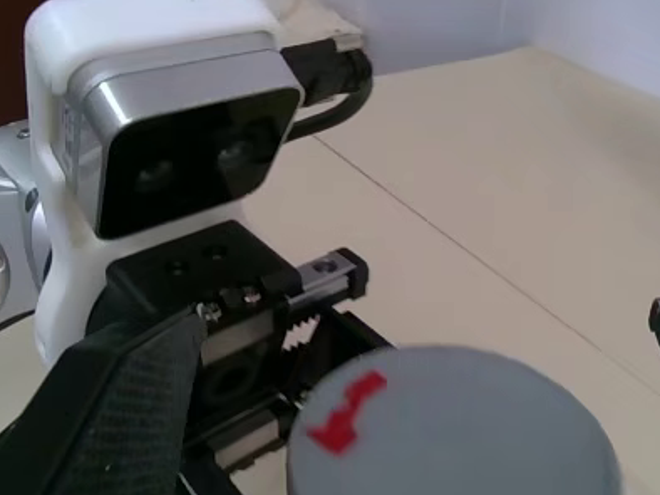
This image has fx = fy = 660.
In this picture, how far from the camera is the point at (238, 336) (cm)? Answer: 15.6cm
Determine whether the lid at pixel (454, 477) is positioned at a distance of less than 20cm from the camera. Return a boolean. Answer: True
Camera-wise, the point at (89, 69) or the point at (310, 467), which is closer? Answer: The point at (310, 467)
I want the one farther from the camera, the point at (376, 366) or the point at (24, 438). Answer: The point at (376, 366)
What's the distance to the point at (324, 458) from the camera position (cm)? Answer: 9.4cm
